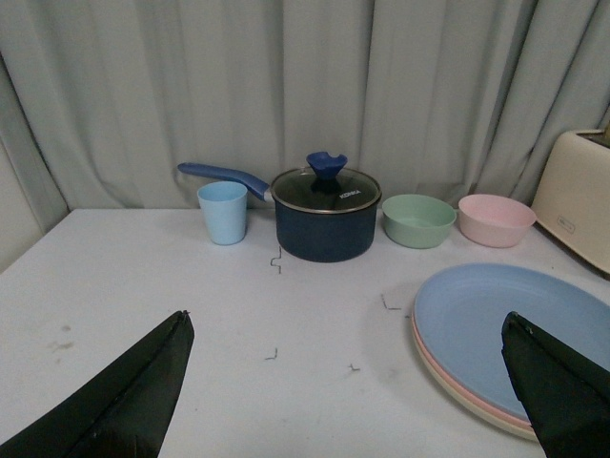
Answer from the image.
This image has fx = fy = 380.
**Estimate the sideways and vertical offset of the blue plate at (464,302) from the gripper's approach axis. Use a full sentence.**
It's 7.5 inches right and 9.5 inches down in the gripper's frame.

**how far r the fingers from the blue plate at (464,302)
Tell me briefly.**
About 16.6 inches straight-line.

